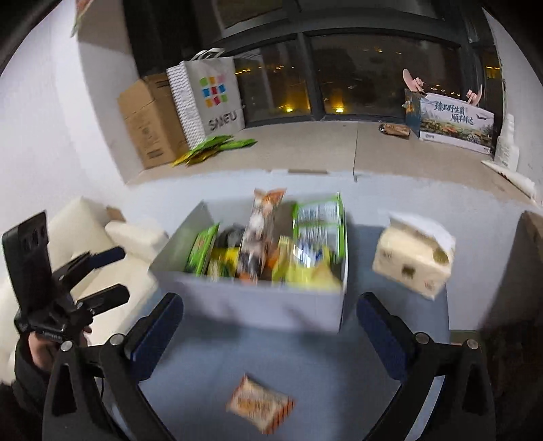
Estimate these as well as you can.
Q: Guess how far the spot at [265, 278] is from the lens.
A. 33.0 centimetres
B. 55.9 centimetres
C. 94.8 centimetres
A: A
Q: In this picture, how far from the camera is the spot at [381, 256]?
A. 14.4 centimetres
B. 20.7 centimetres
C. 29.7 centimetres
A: C
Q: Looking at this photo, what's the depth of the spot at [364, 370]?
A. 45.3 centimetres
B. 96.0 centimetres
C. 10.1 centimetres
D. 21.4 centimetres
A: D
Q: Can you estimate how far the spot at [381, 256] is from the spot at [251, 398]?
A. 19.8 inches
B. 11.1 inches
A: B
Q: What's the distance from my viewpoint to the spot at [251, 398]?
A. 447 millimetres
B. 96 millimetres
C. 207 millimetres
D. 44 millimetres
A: C
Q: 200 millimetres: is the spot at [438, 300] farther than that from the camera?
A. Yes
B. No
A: A
